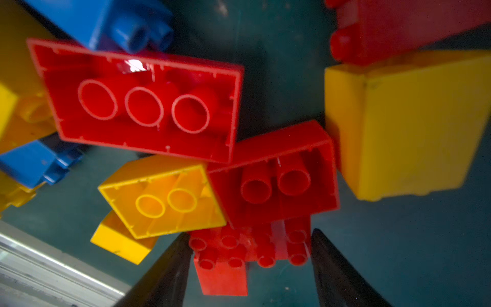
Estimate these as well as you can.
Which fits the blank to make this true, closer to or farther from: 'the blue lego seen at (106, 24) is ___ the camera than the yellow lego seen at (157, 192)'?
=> closer to
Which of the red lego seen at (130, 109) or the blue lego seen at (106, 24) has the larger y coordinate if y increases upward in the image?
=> the blue lego
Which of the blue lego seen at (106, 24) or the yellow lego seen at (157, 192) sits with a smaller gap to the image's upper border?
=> the blue lego
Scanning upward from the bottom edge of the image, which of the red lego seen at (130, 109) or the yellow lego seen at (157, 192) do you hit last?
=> the red lego
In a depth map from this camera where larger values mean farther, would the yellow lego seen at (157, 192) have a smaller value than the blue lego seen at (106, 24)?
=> no
